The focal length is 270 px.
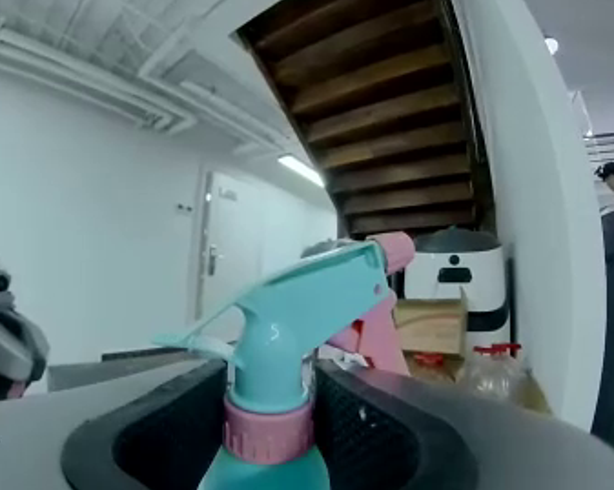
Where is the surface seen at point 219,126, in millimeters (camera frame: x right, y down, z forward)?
(-912, -1266, 2676)

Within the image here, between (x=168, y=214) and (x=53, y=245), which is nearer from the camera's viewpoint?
(x=53, y=245)

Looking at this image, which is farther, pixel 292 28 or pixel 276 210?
pixel 276 210

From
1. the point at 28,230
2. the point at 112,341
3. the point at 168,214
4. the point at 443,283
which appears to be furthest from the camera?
the point at 168,214

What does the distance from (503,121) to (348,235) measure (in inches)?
72.18

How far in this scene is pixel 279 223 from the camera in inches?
153.41

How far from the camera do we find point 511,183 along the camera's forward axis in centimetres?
130.5

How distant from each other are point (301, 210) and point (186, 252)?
7.075ft

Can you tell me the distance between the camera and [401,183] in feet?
7.381

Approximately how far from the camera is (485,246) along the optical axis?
127.7cm

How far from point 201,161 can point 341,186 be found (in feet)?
5.199

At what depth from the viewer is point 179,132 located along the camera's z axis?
237.5cm

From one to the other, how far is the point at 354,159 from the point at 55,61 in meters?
2.422

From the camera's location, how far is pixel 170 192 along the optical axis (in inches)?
98.95

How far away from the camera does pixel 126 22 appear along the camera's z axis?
1379mm

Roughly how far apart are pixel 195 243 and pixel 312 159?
1.494 meters

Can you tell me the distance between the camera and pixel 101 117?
188.4 cm

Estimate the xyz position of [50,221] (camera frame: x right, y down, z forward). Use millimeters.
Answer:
(-1967, -161, 1586)

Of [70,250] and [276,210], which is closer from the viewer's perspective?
[70,250]

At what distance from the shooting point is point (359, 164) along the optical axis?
7.531ft

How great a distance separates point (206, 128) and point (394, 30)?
90.05 inches

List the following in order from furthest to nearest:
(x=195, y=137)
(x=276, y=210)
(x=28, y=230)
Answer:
(x=276, y=210) > (x=195, y=137) > (x=28, y=230)

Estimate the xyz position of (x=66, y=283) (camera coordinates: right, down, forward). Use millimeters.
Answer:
(-1872, 332, 1685)
